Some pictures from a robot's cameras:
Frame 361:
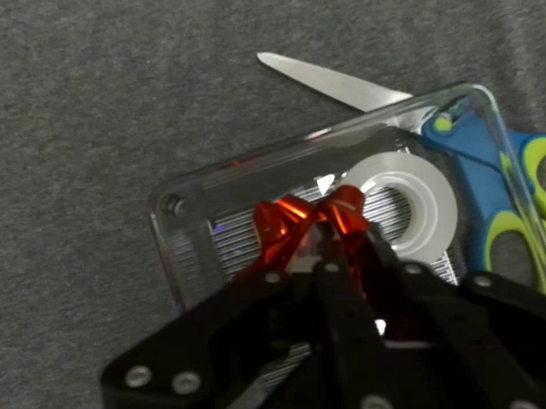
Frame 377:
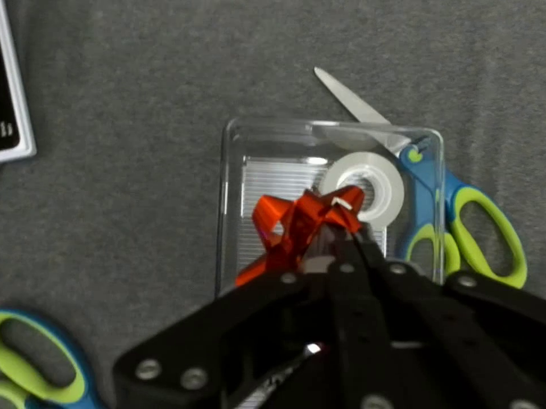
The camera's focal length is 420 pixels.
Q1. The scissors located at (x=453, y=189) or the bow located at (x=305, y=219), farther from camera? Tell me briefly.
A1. The scissors, it's more distant.

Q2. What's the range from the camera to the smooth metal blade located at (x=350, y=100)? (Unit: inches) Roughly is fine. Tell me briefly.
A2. 12 inches or so.

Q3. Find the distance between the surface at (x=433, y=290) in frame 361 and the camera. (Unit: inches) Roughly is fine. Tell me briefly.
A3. Around 4 inches.

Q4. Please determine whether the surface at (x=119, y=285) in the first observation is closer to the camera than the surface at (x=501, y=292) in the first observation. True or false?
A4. False

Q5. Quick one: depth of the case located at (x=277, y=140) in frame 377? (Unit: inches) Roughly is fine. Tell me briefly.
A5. I'd estimate 11 inches.

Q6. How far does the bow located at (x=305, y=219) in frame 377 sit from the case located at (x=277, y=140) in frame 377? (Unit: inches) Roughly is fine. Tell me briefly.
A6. roughly 5 inches

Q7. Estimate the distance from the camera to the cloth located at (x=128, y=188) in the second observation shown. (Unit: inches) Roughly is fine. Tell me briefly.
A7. Approximately 11 inches.

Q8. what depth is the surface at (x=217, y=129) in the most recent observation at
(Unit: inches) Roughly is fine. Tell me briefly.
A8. Roughly 11 inches.

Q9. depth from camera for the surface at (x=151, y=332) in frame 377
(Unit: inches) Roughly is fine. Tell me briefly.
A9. I'd estimate 11 inches.

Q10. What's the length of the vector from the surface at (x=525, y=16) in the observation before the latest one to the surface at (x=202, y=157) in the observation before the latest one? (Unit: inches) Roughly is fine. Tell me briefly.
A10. My estimate is 7 inches.

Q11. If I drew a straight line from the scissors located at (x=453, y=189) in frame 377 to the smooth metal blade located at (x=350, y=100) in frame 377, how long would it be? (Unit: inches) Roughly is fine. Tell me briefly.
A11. Approximately 4 inches.

